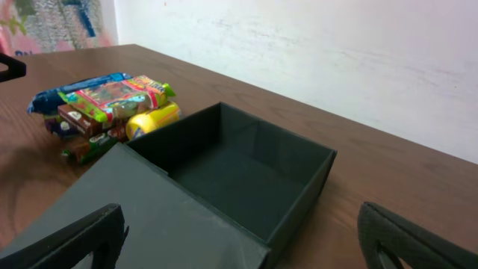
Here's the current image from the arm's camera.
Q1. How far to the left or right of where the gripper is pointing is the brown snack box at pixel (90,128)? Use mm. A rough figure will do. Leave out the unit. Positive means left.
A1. 211

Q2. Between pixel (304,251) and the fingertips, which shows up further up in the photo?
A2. the fingertips

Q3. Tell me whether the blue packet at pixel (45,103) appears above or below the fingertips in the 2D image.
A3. above

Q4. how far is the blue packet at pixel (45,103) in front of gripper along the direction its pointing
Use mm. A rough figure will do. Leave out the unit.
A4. 294

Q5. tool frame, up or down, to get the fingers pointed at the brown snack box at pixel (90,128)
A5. down

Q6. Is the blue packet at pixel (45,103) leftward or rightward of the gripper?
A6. left

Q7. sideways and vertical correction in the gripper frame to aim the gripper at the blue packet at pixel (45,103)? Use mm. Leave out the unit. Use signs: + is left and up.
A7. (306, -44)

